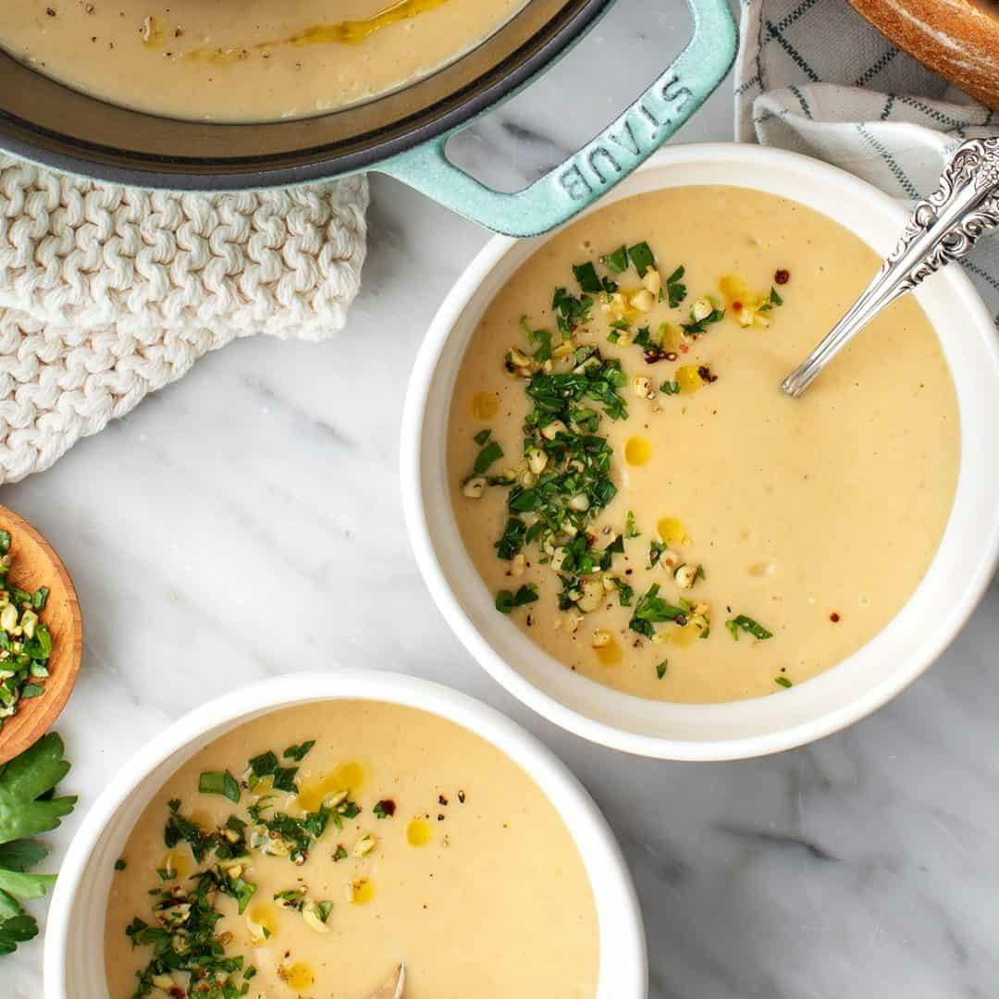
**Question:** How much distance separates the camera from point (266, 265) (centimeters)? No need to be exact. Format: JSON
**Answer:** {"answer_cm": 49}

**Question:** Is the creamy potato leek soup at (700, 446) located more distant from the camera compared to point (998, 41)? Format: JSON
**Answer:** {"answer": true}

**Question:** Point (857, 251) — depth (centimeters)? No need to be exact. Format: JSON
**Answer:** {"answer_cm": 48}

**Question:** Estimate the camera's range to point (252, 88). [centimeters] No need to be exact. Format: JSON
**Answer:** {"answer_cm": 44}

